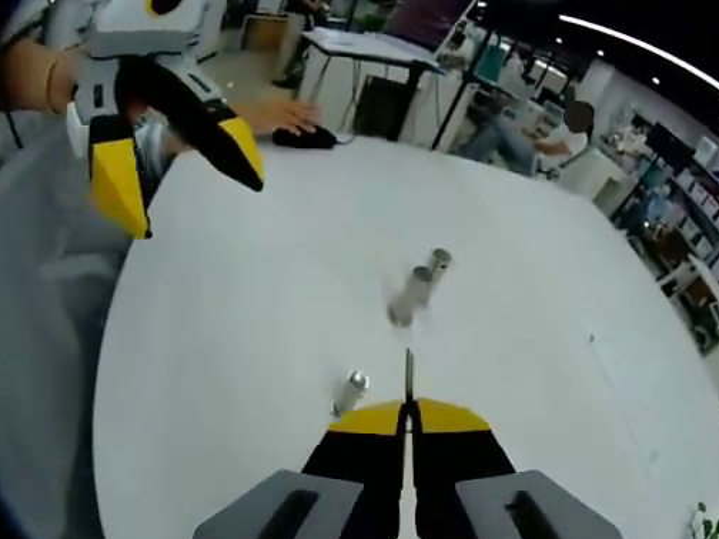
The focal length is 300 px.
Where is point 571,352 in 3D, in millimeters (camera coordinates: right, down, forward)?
(271, 111, 311)

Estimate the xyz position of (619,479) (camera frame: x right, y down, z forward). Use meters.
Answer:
(0.292, 0.255, 0.185)

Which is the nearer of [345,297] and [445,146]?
[345,297]

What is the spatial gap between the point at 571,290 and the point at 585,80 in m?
6.162

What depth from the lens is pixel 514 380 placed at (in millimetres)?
268

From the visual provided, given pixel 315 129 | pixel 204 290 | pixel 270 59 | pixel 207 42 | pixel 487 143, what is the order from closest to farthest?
pixel 204 290, pixel 315 129, pixel 487 143, pixel 207 42, pixel 270 59

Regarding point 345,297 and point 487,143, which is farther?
point 487,143

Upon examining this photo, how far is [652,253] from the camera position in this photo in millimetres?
2843

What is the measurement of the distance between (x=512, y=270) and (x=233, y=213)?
1.250 ft

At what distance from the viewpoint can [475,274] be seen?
366 millimetres

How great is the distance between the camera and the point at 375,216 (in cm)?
39.4

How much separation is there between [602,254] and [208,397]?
0.785 m

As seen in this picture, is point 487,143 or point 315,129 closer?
point 315,129

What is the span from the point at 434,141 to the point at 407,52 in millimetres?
1488

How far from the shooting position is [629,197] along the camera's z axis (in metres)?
2.472

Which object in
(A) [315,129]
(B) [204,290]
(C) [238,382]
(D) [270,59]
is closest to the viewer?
(C) [238,382]

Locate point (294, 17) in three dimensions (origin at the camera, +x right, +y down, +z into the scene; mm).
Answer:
(-840, -2748, 2425)

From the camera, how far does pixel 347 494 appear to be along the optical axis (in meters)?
0.052

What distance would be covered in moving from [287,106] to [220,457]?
0.504 metres

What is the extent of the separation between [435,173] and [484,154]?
1834mm

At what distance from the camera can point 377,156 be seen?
0.520 meters

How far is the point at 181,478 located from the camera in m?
0.146

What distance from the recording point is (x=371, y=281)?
315mm
